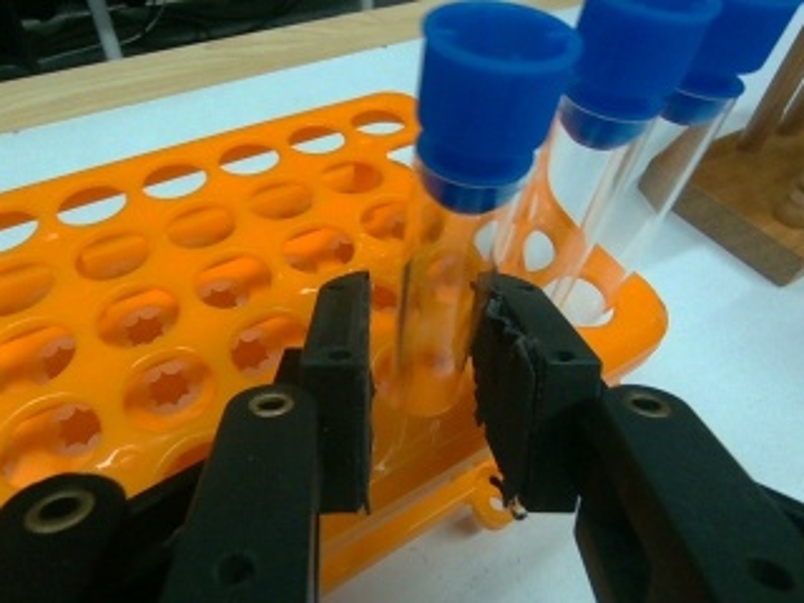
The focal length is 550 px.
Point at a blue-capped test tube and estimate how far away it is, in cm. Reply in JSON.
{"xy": [498, 74], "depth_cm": 4.6}
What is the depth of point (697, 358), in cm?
17.9
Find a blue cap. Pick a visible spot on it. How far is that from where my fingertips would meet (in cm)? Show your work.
Where the fingertips would meet: at (421, 338), depth ≈ 11.4 cm
Blue cap: at (468, 131), depth ≈ 5.1 cm
Ahead = object depth - fingertip depth = 5.1 - 11.4 = -6.3 cm
Right of the fingertips ≈ -0.1 cm
Down from the fingertips ≈ -2.3 cm
Straight-line distance = sqrt(ahead^2 + right^2 + down^2) = sqrt((-6.3)^2 + (-0.1)^2 + (-2.3)^2) = 6.7 cm
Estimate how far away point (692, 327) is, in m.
0.19
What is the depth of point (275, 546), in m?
0.05
